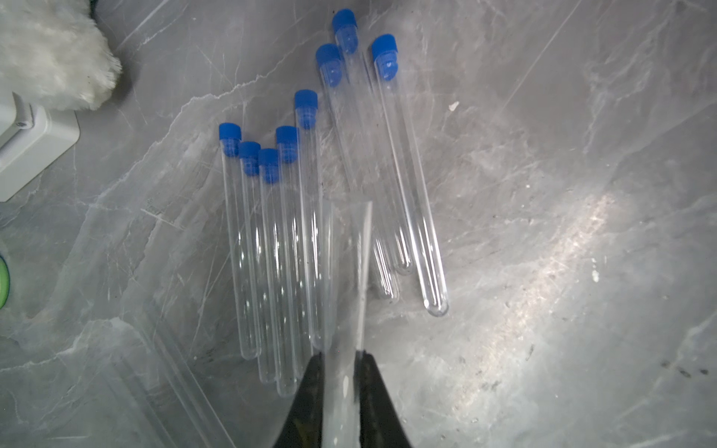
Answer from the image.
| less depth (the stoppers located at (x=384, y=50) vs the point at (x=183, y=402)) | The stoppers located at (x=384, y=50). |
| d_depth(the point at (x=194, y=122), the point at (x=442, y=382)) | 0.052 m. |
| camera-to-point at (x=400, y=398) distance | 0.156 m. |
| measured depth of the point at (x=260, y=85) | 0.187 m. |
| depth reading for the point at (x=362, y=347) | 0.163 m. |
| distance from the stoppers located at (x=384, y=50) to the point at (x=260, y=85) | 0.095 m. |
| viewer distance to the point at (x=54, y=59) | 0.166 m. |
